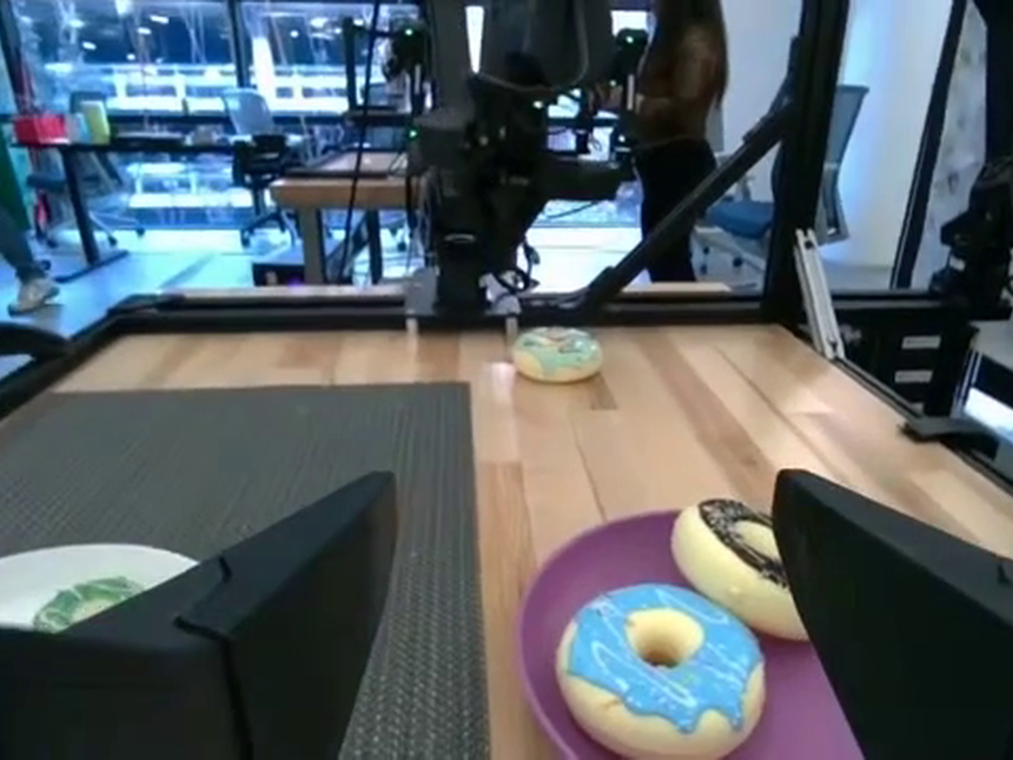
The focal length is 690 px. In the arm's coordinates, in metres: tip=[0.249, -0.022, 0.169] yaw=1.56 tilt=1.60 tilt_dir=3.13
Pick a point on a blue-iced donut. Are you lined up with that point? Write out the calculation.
Blue-iced donut: at (657, 655)
Spot straight below the gripper: below the image
Offset right in the image ~ 0.045 m
Offset up in the image ~ 0.138 m
Image right, in the arm's axes = (cos(yaw), sin(yaw)) = (cos(1.56), sin(1.56)) = (0.011, 1.000)
Image up, in the arm's axes = (-sin(yaw), cos(yaw)) = (-1.000, 0.011)
Move = offset right * image right + offset up * image up = 0.045 * (0.011, 1.000) + 0.138 * (-1.000, 0.011) = (-0.138, 0.047) m
Goal = tip + move = (0.249, -0.022) + (-0.138, 0.047) = (0.111, 0.025) m
Length of the move = sqrt((-0.138)**2 + 0.047**2) = 0.146 m
Lined up (within 0.02 m)? 0.146 >= 0.02, so no
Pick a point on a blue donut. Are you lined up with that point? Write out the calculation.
Blue donut: at (695, 687)
Spot straight below the gripper: below the image
Offset right in the image ~ 0.053 m
Offset up in the image ~ 0.108 m
Image right, in the arm's axes = (cos(yaw), sin(yaw)) = (cos(1.56), sin(1.56)) = (0.011, 1.000)
Image up, in the arm's axes = (-sin(yaw), cos(yaw)) = (-1.000, 0.011)
Move = offset right * image right + offset up * image up = 0.053 * (0.011, 1.000) + 0.108 * (-1.000, 0.011) = (-0.107, 0.054) m
Goal = tip + move = (0.249, -0.022) + (-0.107, 0.054) = (0.142, 0.032) m
Length of the move = sqrt((-0.107)**2 + 0.054**2) = 0.120 m
Lined up (within 0.02 m)? 0.120 >= 0.02, so no
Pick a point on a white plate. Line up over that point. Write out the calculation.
White plate: at (5, 587)
Spot straight below the gripper: below the image
Offset right in the image ~ -0.260 m
Offset up in the image ~ 0.176 m
Image right, in the arm's axes = (cos(yaw), sin(yaw)) = (cos(1.56), sin(1.56)) = (0.011, 1.000)
Image up, in the arm's axes = (-sin(yaw), cos(yaw)) = (-1.000, 0.011)
Move = offset right * image right + offset up * image up = -0.260 * (0.011, 1.000) + 0.176 * (-1.000, 0.011) = (-0.179, -0.258) m
Goal = tip + move = (0.249, -0.022) + (-0.179, -0.258) = (0.070, -0.280) m
Length of the move = sqrt((-0.179)**2 + (-0.258)**2) = 0.314 m
Lined up to begin with (within 0.02 m)? 0.314 >= 0.02, so no
